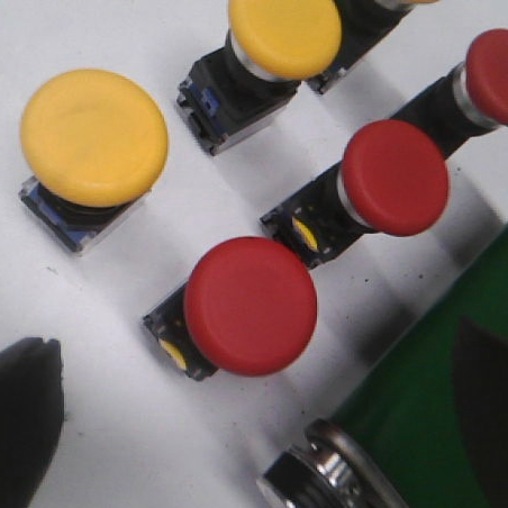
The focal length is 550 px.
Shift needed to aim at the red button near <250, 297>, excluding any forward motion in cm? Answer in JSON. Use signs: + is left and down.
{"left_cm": 0.1, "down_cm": -0.4}
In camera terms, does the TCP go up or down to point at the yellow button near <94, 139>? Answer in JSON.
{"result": "up"}
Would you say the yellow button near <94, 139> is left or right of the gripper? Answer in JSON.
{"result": "left"}
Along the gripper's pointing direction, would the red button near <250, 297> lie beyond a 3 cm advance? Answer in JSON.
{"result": true}
